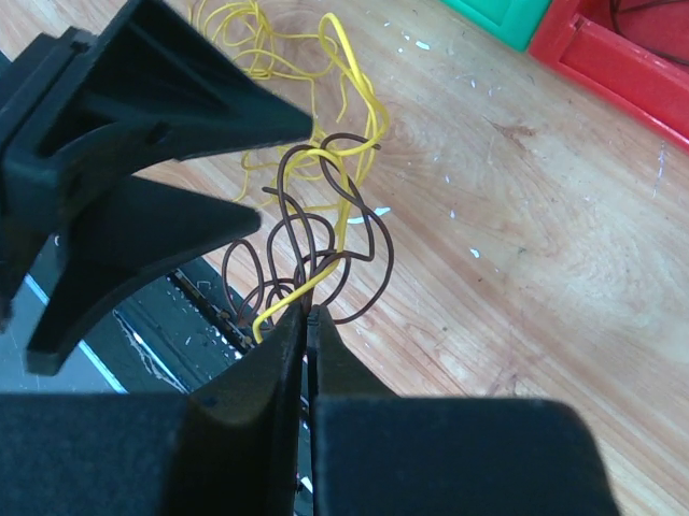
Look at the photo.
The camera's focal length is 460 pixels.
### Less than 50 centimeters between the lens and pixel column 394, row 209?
Yes

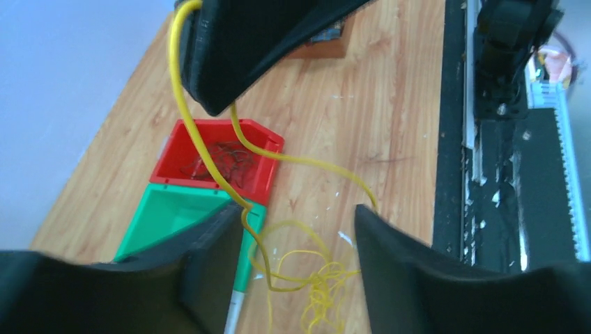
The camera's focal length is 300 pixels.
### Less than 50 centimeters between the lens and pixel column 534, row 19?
Yes

